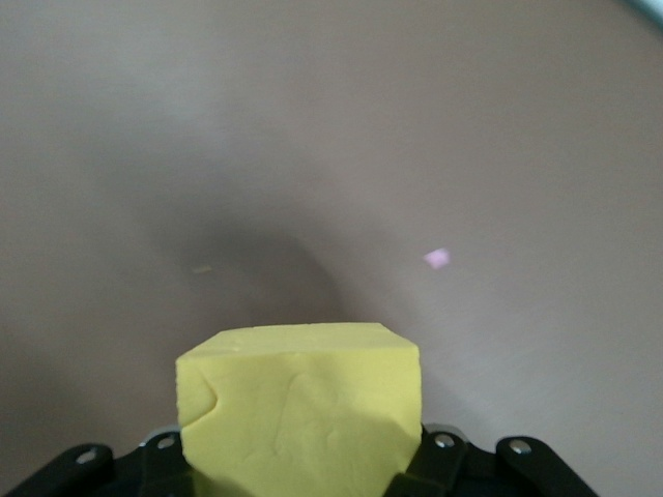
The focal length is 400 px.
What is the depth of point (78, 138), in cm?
24.5
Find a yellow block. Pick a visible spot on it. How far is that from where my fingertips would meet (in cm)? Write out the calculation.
Where the fingertips would meet: at (307, 396), depth ≈ 16.4 cm
Yellow block: at (303, 409), depth ≈ 10.1 cm
Ahead = object depth - fingertip depth = 10.1 - 16.4 = -6.3 cm
Right of the fingertips ≈ 0.3 cm
Down from the fingertips ≈ -1.9 cm
Distance = sqrt(ahead^2 + right^2 + down^2) = sqrt((-6.3)^2 + 0.3^2 + (-1.9)^2) = 6.6 cm
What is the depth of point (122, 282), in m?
0.24
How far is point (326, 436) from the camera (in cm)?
10.2
